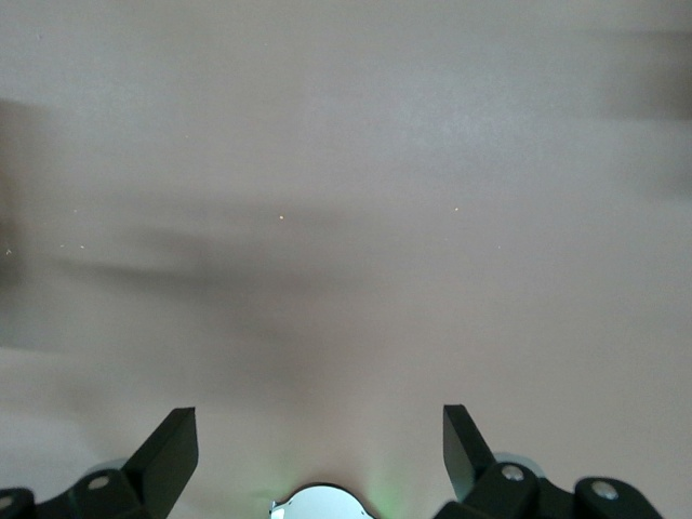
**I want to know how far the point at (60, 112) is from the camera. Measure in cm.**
Approx. 58.9 cm.

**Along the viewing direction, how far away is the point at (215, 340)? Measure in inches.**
Approx. 26.1 in.

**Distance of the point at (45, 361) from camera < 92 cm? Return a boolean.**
True

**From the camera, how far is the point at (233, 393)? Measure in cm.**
Approx. 68.4 cm.

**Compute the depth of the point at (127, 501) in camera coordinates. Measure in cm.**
Approx. 9.5 cm.

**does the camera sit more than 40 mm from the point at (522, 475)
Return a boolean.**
True

